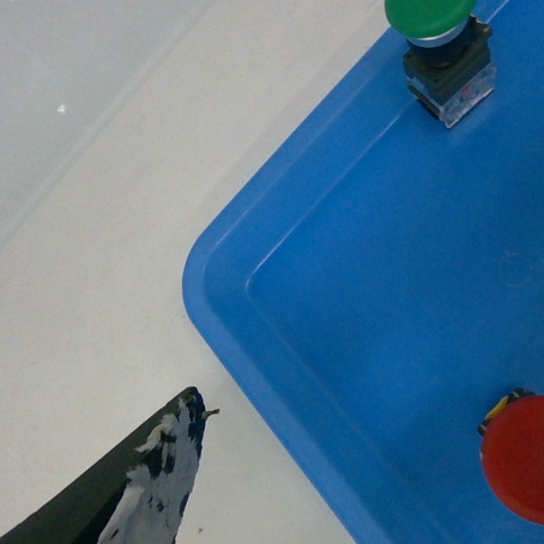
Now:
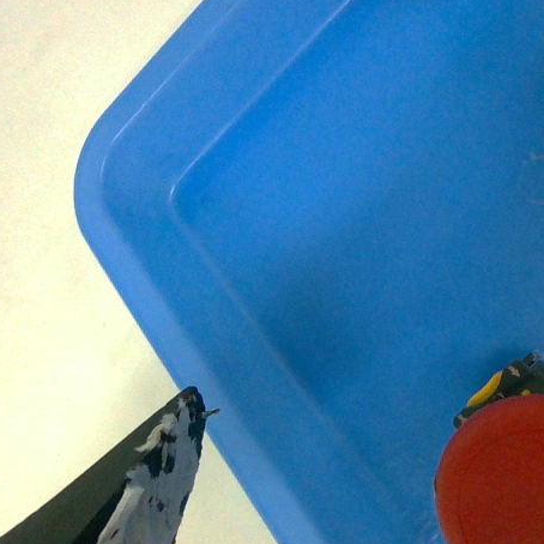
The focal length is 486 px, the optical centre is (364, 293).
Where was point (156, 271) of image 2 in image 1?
[246, 345]
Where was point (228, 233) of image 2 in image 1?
[292, 313]
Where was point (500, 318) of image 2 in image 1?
[493, 366]
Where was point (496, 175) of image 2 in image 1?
[483, 266]
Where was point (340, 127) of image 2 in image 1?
[371, 235]
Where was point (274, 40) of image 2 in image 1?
[320, 175]
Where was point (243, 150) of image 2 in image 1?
[300, 252]
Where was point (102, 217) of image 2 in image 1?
[205, 308]
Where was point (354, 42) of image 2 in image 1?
[376, 174]
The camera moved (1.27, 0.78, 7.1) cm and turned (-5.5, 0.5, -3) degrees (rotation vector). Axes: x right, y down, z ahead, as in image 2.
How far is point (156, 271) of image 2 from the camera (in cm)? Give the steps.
Match in image 1: (246, 345)
Lens distortion: small
With the camera's turn undone = (246, 345) rotated by (5.5, -0.5, 3) degrees = (241, 292)
Parallax in x = 241 − 156 = 85 px
Pixels from centre = 241 − 364 = -123 px
Depth = (focal length × move right − pixels from centre × move ahead) ÷ parallax = (486 × 1.27 − (-123) × 7.1) ÷ 85 = (617.22 − (-873.3)) ÷ 85 = 1490.52 ÷ 85 = 17.5 cm
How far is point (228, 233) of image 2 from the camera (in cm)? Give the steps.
Match in image 1: (292, 313)
Lens distortion: small
With the camera's turn undone = (292, 313) rotated by (5.5, -0.5, 3) degrees = (288, 262)
Parallax in x = 288 − 228 = 60 px
Pixels from centre = 288 − 364 = -76 px
Depth = (focal length × move right − pixels from centre × move ahead) ÷ parallax = (486 × 1.27 − (-76) × 7.1) ÷ 60 = (617.22 − (-539.6)) ÷ 60 = 1156.82 ÷ 60 = 19.3 cm
